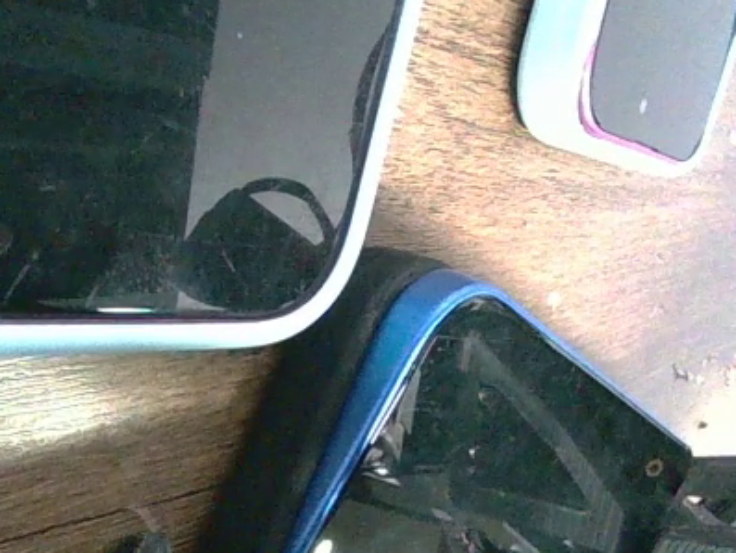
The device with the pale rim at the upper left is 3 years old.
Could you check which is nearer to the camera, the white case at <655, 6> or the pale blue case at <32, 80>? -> The pale blue case
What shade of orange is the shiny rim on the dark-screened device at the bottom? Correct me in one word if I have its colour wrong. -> Blue
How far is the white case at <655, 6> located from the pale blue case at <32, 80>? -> 4.5 in
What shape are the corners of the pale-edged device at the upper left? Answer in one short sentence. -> The visible corner is rounded.
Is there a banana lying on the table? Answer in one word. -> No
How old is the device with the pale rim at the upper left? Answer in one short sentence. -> It is 3 years old.
